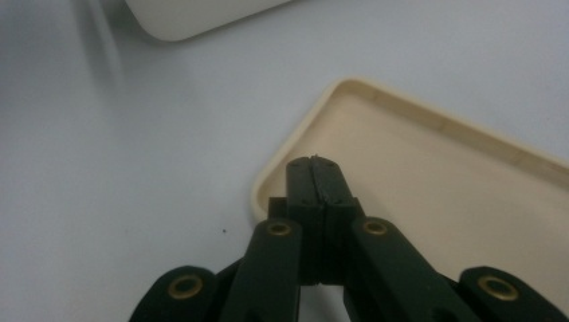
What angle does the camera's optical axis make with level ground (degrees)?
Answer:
63
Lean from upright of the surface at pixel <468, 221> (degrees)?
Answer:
89
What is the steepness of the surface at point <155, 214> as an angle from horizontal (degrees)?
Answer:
0
